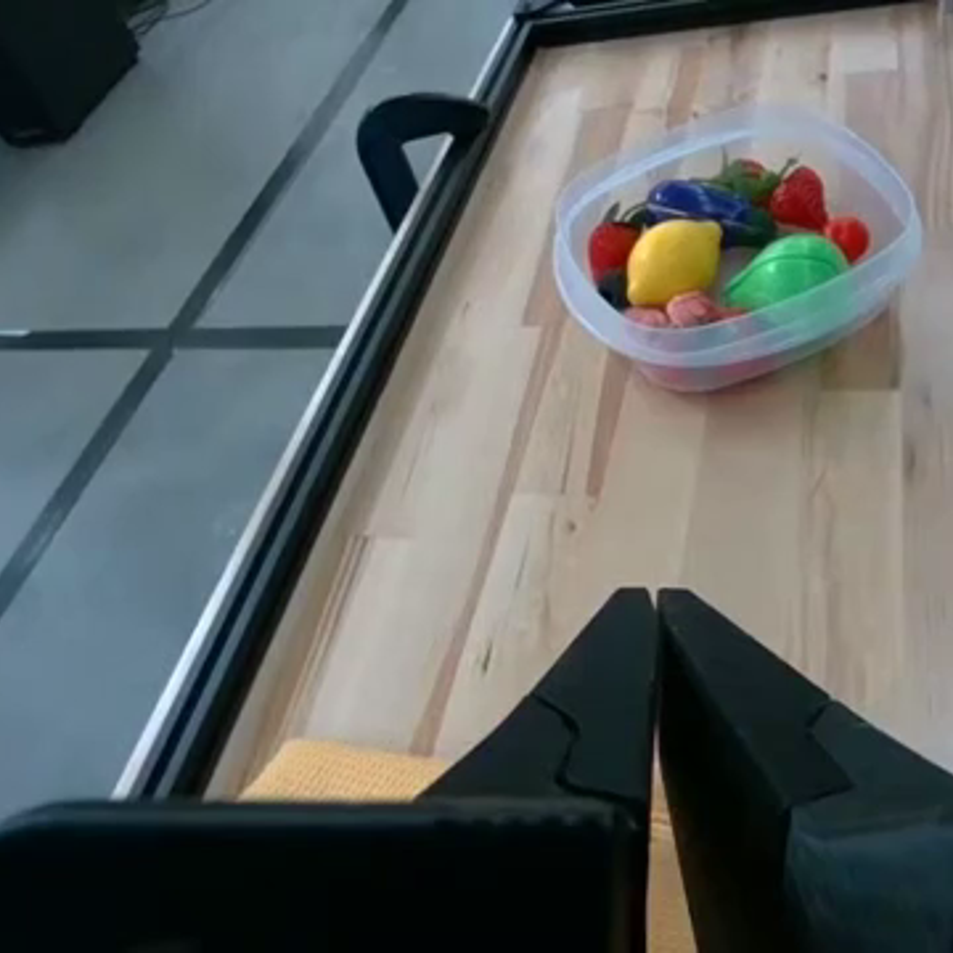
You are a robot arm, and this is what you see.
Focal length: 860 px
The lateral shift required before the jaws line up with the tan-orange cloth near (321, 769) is twelve centimetres left.
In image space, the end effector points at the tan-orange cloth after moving down.
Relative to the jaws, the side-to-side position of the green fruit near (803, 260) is nine centimetres right.
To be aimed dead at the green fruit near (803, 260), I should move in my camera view up.
